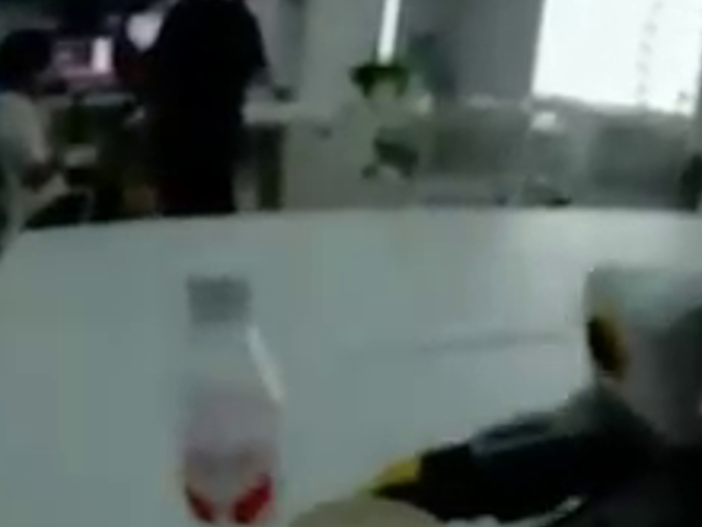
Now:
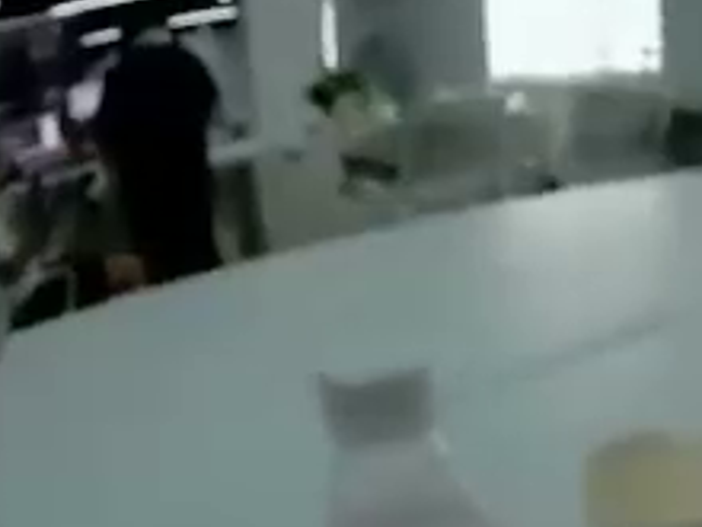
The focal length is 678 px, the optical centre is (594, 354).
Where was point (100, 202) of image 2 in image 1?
[133, 132]
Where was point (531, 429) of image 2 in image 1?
[415, 391]
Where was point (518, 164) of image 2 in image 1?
[531, 177]
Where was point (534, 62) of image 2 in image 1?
[576, 85]
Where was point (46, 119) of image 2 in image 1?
[101, 42]
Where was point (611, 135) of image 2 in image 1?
[629, 169]
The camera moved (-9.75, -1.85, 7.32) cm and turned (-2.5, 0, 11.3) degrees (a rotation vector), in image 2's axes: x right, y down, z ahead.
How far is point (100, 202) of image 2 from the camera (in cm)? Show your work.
Match in image 1: (133, 132)
Lens distortion: too large to triangulate
Depth by eye ≈ 238.7 cm
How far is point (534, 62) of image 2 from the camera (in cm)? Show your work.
Match in image 1: (576, 85)
Lens distortion: too large to triangulate
Depth by eye ≈ 413.7 cm
